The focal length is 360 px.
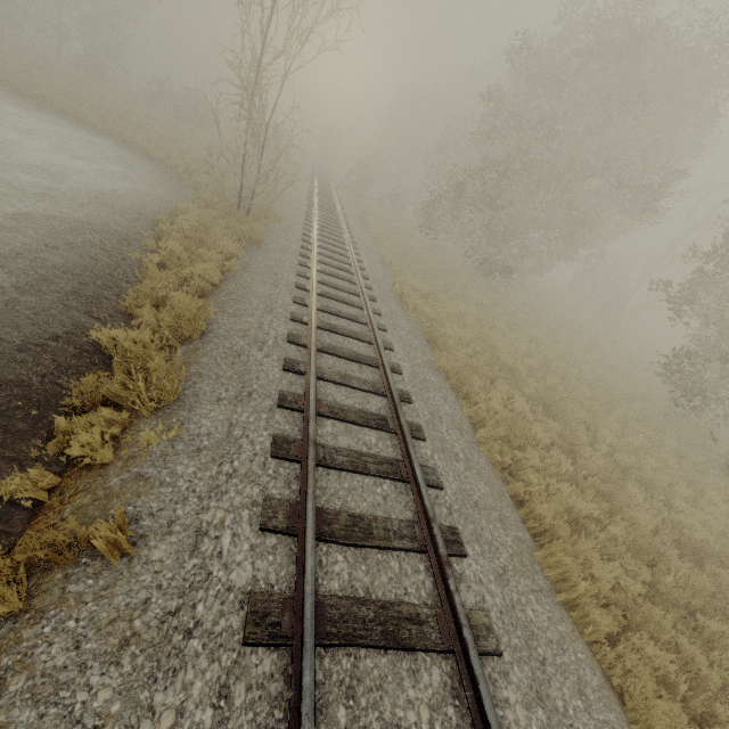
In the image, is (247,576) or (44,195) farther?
(44,195)

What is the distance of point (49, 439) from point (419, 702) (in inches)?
193

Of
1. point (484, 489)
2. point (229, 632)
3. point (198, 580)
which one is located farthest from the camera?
point (484, 489)

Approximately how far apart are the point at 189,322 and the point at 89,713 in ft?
16.4

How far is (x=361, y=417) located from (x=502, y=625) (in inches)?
125

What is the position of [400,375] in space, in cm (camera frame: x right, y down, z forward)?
(76, 23, 773)

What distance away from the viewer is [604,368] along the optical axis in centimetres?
1669

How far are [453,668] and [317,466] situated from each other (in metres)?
2.46

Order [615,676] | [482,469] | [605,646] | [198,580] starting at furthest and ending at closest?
[482,469]
[605,646]
[615,676]
[198,580]

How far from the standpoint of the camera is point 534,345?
14727 millimetres

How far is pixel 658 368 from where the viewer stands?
22.2 metres

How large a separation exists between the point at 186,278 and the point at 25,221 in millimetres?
3876

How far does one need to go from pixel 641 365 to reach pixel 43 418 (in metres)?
25.6

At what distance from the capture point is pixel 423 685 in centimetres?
313

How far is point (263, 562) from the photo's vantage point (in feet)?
11.4

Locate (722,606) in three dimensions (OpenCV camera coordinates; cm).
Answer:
(569, 385, 579)

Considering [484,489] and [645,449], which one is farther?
[645,449]

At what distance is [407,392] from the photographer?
280 inches

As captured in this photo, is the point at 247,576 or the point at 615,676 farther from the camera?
the point at 615,676
